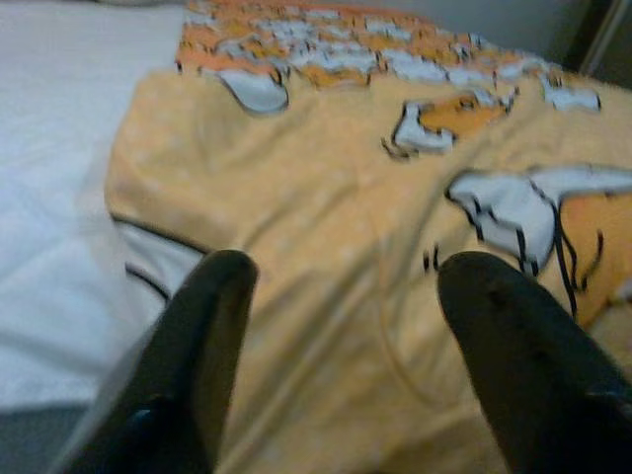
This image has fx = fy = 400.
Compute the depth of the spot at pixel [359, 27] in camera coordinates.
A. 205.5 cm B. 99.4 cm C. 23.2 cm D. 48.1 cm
B
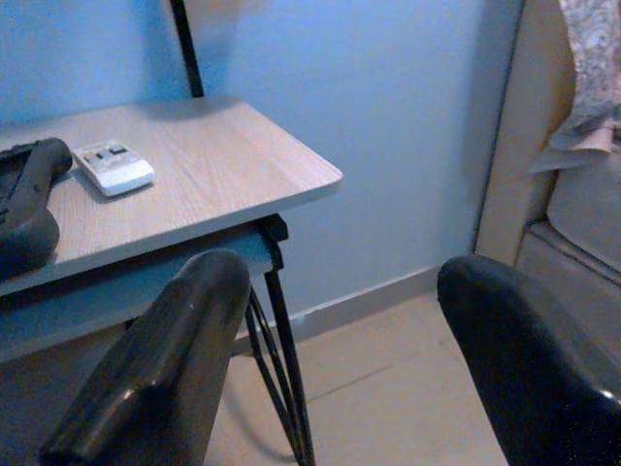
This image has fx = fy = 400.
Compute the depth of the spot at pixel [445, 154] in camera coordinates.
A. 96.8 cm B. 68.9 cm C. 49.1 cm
A
